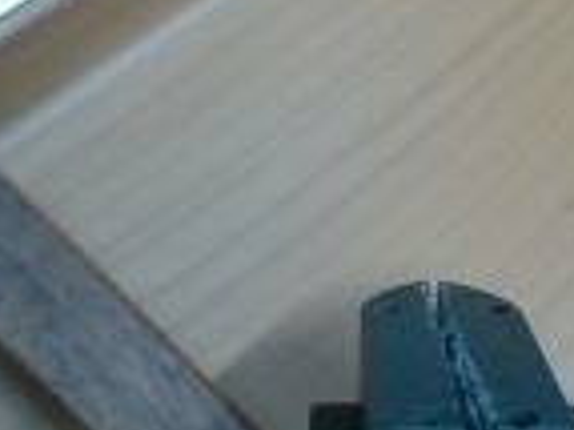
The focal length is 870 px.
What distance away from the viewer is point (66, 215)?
11.6 cm

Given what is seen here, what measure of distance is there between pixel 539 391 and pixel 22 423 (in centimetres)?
6.0

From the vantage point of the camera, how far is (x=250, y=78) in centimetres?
13.0

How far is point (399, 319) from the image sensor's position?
0.09 m

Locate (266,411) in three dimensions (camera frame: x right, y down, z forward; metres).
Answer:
(-0.002, 0.025, 0.108)

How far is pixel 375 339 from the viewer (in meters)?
0.09

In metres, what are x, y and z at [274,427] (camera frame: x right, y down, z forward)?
(-0.001, 0.026, 0.107)

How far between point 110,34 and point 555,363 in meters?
0.08

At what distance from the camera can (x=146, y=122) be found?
0.406 feet

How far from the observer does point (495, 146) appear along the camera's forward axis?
0.13 meters

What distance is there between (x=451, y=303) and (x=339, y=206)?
3.4 cm

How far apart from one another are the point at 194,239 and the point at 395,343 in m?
0.04

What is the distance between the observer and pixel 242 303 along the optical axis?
11.4 centimetres

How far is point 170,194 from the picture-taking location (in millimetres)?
119

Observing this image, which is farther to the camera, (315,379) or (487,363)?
(315,379)

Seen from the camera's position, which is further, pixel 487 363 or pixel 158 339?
pixel 158 339

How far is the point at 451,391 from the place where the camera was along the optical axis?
0.08 metres

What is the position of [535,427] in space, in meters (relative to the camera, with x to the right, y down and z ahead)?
(0.022, 0.018, 0.073)

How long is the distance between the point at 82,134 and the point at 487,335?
0.207 ft
